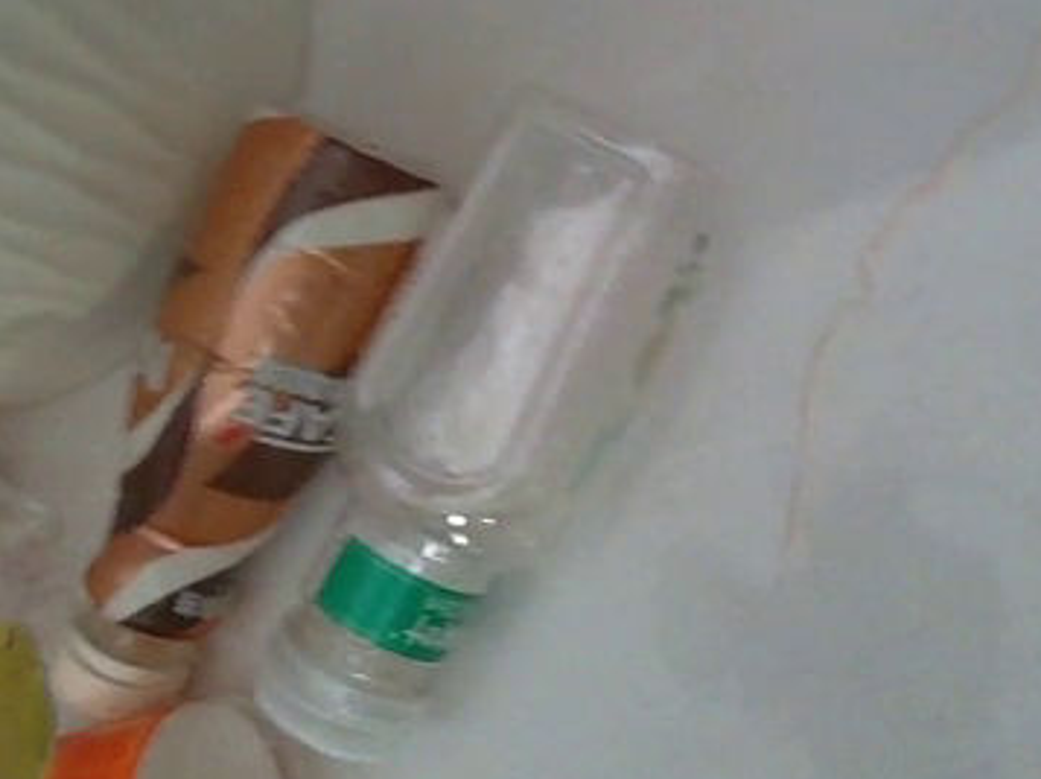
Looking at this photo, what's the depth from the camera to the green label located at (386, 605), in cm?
Approximately 26.2 centimetres
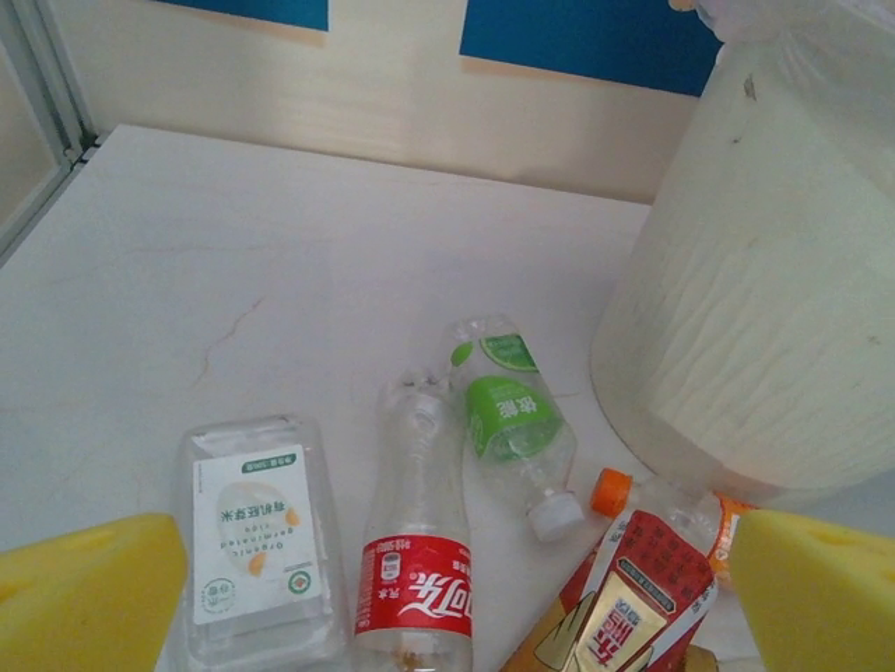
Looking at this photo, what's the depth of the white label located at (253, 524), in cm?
Approximately 29.1 centimetres
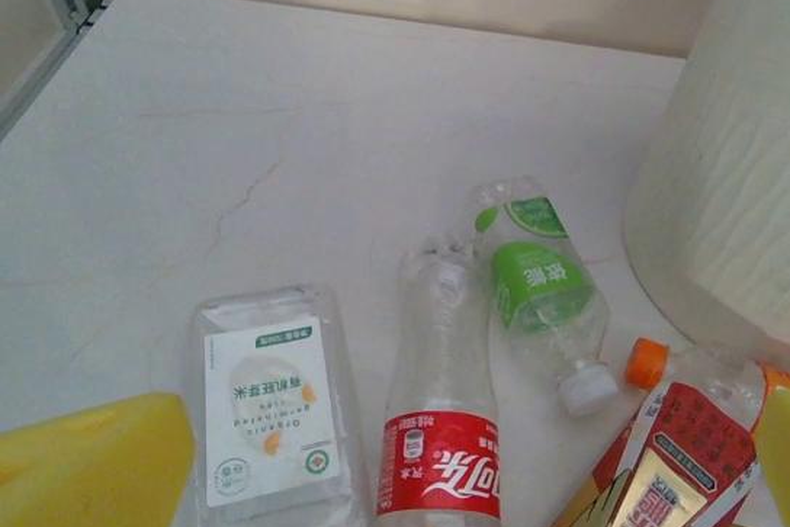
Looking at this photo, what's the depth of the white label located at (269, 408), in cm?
Approximately 28.5 centimetres
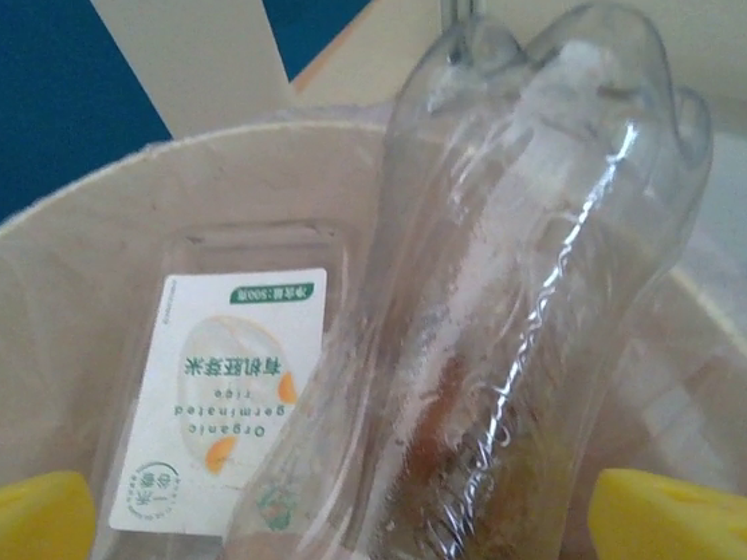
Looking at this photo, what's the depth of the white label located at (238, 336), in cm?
Approximately 16.8 centimetres
